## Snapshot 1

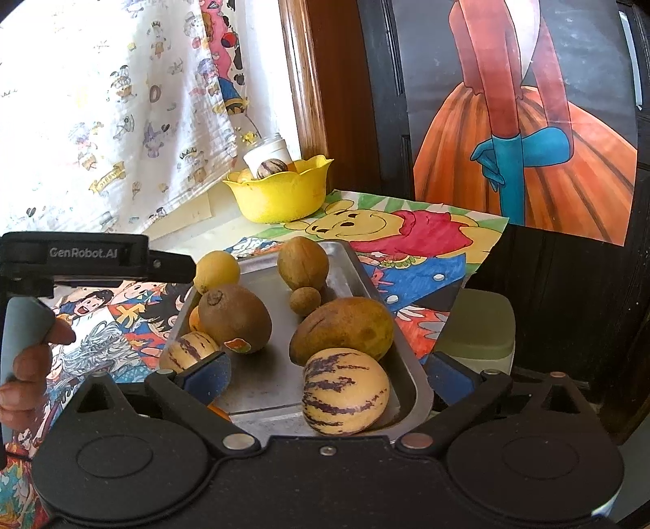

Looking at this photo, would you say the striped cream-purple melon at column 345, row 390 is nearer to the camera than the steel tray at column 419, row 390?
yes
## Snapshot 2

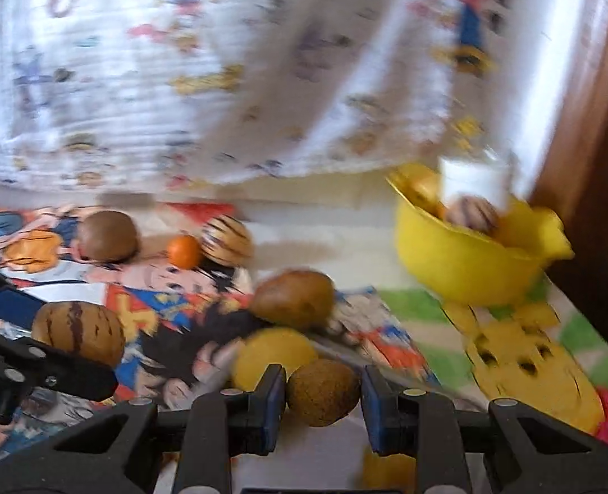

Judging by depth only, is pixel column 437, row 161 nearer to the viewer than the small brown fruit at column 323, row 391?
no
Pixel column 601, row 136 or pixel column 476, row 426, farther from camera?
Of pixel column 601, row 136 and pixel column 476, row 426, the one with the larger depth is pixel column 601, row 136.
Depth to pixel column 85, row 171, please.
In camera coordinates, pixel column 85, row 171 has a depth of 39.4 cm.
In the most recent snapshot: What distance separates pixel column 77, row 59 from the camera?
Along the camera's viewing axis, pixel column 77, row 59 is 33.2 cm out.
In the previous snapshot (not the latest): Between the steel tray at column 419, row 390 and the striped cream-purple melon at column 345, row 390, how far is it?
Going straight from the striped cream-purple melon at column 345, row 390 to the steel tray at column 419, row 390 covers 5.5 cm.
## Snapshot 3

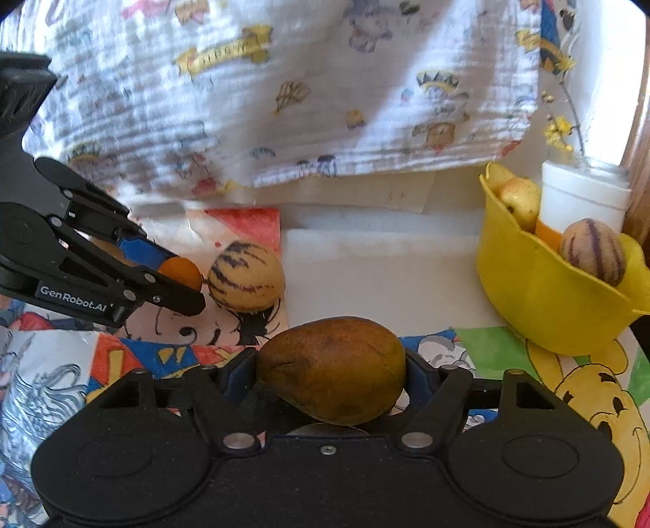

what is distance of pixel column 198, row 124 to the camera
Measured from the camera, pixel column 198, row 124 is 18.7 cm away.
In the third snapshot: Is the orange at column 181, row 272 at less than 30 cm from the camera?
yes
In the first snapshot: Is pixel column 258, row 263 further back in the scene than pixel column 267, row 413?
yes
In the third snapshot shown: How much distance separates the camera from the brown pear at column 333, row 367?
From where the picture was taken, the brown pear at column 333, row 367 is about 11.0 cm away.
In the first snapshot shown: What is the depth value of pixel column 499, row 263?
Along the camera's viewing axis, pixel column 499, row 263 is 71.3 cm out.
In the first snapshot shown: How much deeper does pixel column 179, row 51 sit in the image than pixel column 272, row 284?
Measured from the camera, pixel column 179, row 51 sits behind pixel column 272, row 284 by 6.1 cm.
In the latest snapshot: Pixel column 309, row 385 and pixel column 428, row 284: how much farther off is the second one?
The front-to-back separation from pixel column 309, row 385 back to pixel column 428, row 284 is 15.2 cm.
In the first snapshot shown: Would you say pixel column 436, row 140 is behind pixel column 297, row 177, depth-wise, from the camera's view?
yes
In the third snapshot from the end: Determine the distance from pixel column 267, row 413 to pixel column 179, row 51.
The 3D distance between pixel column 267, row 413 and pixel column 179, row 51 comes to 62.8 cm.
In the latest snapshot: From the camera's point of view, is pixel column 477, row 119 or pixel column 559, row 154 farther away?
When pixel column 559, row 154 and pixel column 477, row 119 are compared by camera distance, the farther is pixel column 477, row 119.
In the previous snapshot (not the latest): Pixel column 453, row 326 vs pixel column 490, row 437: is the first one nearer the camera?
no
